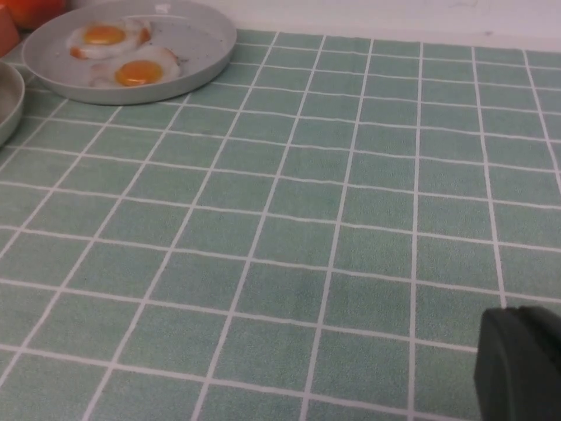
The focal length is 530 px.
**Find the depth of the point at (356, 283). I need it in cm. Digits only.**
29.4

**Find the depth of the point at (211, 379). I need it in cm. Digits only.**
25.2

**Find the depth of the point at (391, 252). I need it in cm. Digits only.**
31.1

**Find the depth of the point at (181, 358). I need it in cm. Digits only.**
26.2

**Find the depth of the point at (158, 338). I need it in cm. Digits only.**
27.2

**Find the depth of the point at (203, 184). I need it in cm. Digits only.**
36.3

